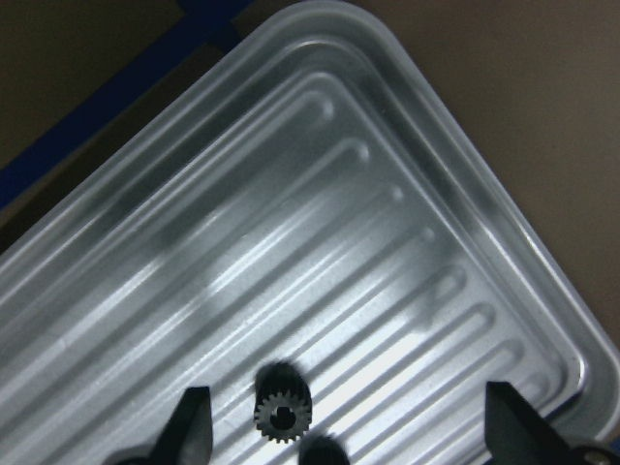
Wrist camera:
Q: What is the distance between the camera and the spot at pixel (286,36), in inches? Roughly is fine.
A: 6
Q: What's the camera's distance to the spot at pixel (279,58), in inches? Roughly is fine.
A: 6
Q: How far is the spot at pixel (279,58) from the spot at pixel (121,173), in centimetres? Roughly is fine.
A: 7
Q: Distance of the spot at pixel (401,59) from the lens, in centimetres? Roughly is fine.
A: 15
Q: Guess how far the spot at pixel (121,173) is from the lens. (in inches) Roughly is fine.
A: 6
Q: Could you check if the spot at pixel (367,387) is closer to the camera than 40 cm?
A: yes
